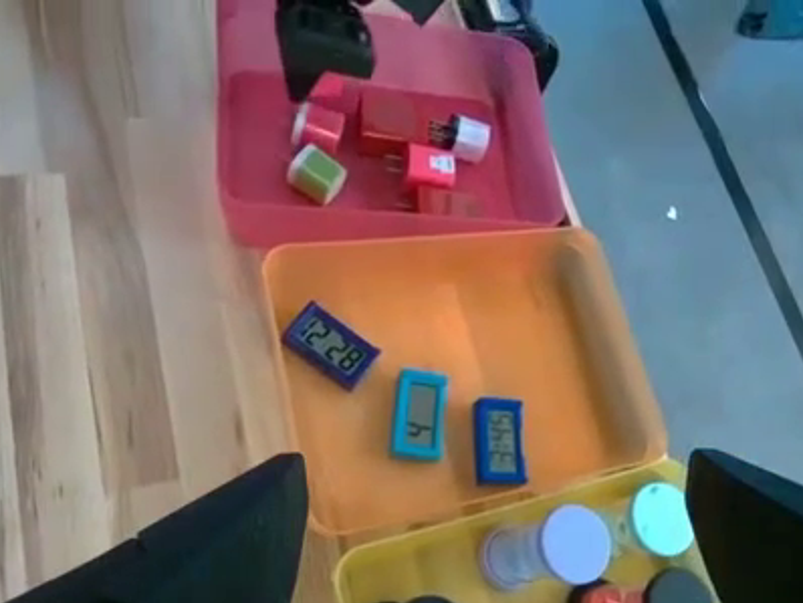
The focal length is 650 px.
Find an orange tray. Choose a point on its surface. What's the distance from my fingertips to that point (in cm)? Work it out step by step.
Where the fingertips would meet: at (510, 474), depth: about 10.9 cm
Orange tray: at (487, 309), depth: about 52.6 cm
Ahead = object depth - fingertip depth = 52.6 - 10.9 = 41.7 cm
Right of the fingertips: about 2.2 cm
Down from the fingertips: about -6.2 cm
Distance = sqrt(ahead^2 + right^2 + down^2) = sqrt(41.7^2 + 2.2^2 + (-6.2)^2) = 42.2 cm
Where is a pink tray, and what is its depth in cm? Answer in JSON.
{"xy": [465, 71], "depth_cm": 57.4}
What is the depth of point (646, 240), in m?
1.812
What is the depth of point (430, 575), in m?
0.437
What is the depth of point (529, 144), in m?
0.558
